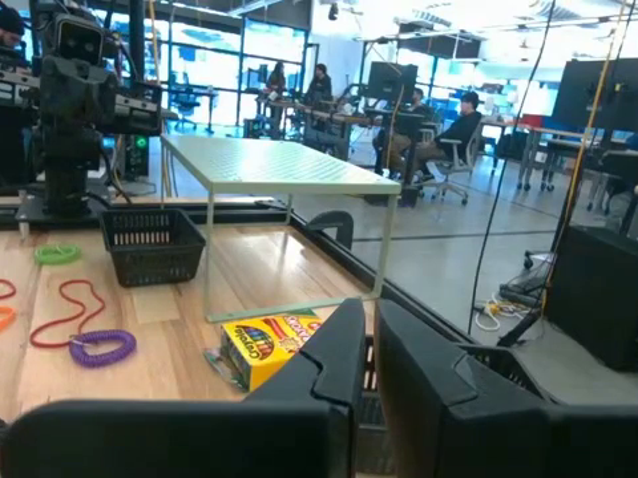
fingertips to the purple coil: 8.7 inches left, then 6.7 inches down, then 8.4 inches forward
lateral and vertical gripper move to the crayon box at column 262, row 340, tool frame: 3.0 inches left, then 6.5 inches down
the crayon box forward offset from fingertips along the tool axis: 9.5 inches
